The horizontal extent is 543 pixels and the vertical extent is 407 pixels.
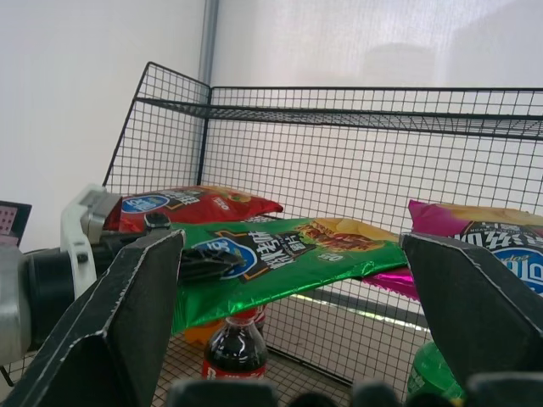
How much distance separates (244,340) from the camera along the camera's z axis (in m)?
0.30

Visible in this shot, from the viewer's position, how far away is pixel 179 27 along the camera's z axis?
2.462 ft

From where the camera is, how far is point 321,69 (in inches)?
28.09

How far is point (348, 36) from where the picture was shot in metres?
0.68

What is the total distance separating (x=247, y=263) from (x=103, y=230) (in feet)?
0.29

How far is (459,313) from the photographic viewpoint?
7.7cm

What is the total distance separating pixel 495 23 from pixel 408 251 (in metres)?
0.66

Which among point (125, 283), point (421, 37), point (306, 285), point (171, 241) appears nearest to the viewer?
point (125, 283)

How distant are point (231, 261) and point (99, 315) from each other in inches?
6.01

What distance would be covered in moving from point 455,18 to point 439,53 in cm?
6.2

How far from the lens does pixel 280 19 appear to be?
745 millimetres

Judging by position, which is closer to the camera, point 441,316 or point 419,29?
point 441,316

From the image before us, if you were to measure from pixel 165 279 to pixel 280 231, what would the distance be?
0.18m

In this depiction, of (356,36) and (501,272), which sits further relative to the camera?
(356,36)

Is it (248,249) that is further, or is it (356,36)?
(356,36)

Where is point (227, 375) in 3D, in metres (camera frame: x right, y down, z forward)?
(-0.036, 0.149, 0.292)

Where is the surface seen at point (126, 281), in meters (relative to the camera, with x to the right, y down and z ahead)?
(-0.028, 0.015, 0.067)

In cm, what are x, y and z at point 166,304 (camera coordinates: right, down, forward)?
(-2.6, 2.6, 8.6)

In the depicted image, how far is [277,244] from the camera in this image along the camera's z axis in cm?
24.6

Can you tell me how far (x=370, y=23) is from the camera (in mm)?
661

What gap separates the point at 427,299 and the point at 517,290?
0.090ft

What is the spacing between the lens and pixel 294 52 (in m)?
0.74

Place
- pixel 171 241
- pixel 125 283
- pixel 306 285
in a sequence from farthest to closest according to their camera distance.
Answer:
pixel 306 285, pixel 171 241, pixel 125 283
